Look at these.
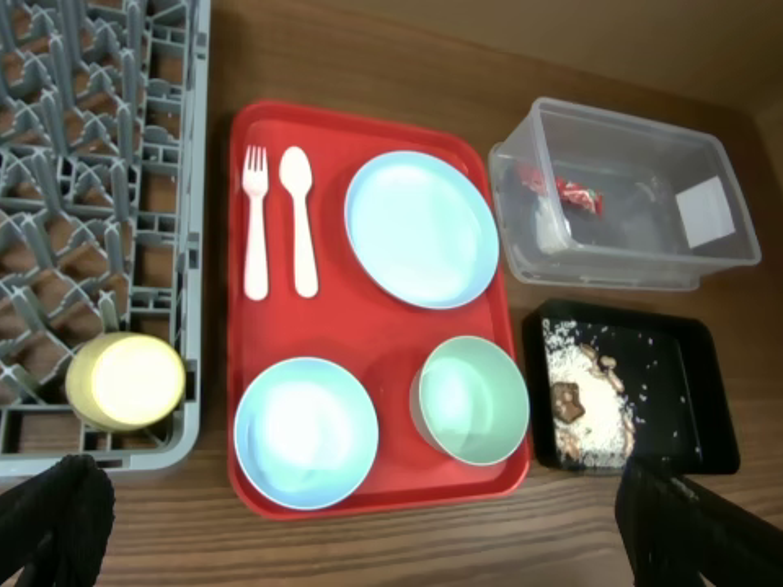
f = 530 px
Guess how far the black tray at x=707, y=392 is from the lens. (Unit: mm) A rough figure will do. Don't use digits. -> six hundred thirty-five millimetres
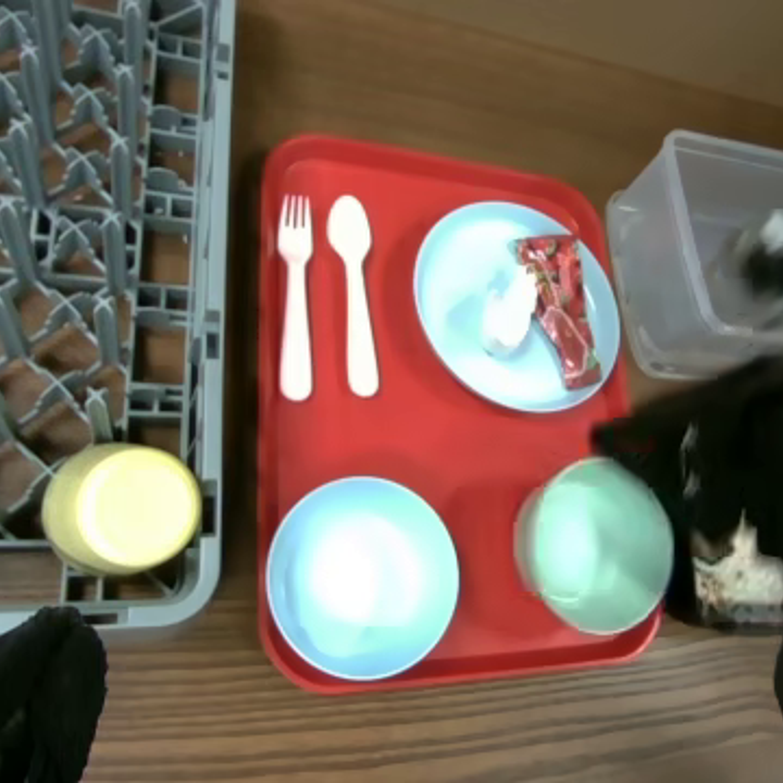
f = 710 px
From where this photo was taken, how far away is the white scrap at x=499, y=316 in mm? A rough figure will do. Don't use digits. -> five hundred fifty-eight millimetres
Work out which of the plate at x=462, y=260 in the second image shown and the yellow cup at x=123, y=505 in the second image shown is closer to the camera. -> the yellow cup
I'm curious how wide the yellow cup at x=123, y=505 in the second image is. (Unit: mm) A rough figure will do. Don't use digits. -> seventy-three millimetres
